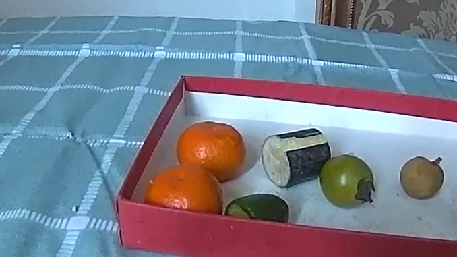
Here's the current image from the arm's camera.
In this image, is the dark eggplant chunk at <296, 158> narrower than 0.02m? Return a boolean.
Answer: false
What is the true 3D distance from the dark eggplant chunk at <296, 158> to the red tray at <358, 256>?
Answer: I get 8.4cm.
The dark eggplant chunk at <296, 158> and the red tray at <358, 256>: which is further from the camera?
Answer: Farther: the dark eggplant chunk
